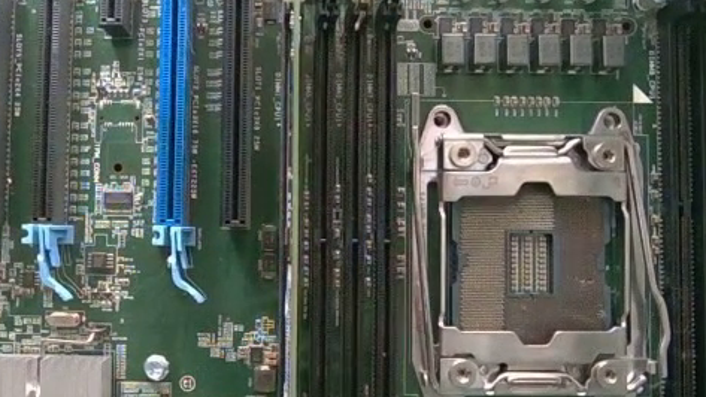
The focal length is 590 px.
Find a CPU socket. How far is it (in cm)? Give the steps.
Pixel: (530, 241)
Edges: (531, 394), (533, 135)
Apparent span = √((533 - 531)² + (394 - 135)²) = 259 px
Real span ≈ 8.4 cm
Distance from the camera = focal length × real span / apparent span = 590 × 8.4 / 259 = 19.1 cm
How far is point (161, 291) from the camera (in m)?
0.20
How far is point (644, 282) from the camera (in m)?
0.19
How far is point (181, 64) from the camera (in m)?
0.19
